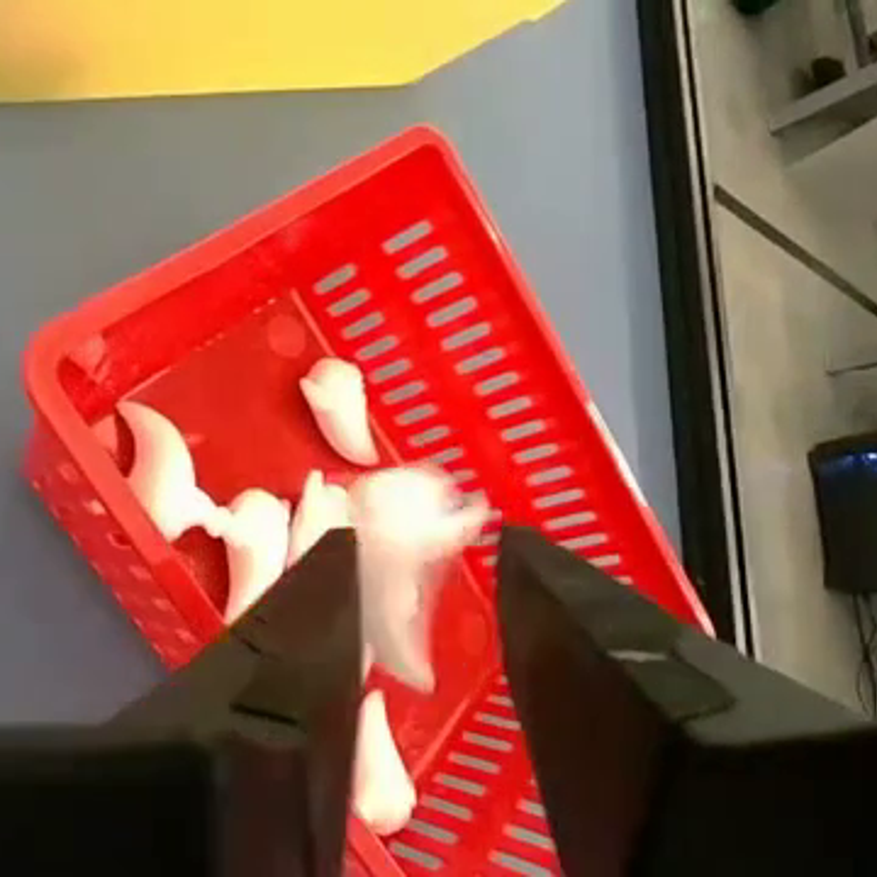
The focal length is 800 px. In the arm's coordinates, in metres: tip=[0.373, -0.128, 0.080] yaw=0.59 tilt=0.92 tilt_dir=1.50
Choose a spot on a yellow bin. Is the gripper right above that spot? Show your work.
Yellow bin: pixel (8, 49)
Spot straight below the gripper: (157, 617)
Gap right in the picture ≈ -0.052 m
Gap up in the picture ≈ 0.101 m
Picture right, in the arm's axes = (cos(yaw), sin(yaw)) = (cos(0.59), sin(0.59)) = (0.831, 0.556)
Picture up, in the arm's axes = (-sin(yaw), cos(yaw)) = (-0.556, 0.831)
Move = gap right · picture right + gap up · picture up = -0.052 · (0.831, 0.556) + 0.101 · (-0.556, 0.831) = (-0.099, 0.055) m
New position = tip + move = (0.373, -0.128) + (-0.099, 0.055) = (0.274, -0.073) m
Distance to move = √((-0.099)² + 0.055²) = 0.113 m
Lined up (within 0.02 m)? 0.113 ≥ 0.02, so no
